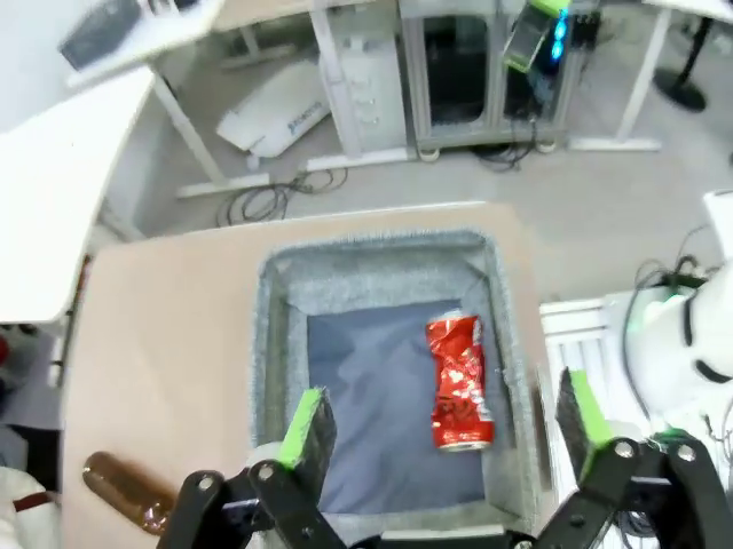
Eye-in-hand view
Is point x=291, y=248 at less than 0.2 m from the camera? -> no
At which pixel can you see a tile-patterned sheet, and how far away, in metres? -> I can't answer that: there isn't a tile-patterned sheet in the photo.
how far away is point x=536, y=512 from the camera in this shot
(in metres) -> 0.263 m.
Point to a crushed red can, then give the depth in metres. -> x=460, y=382, 0.349 m
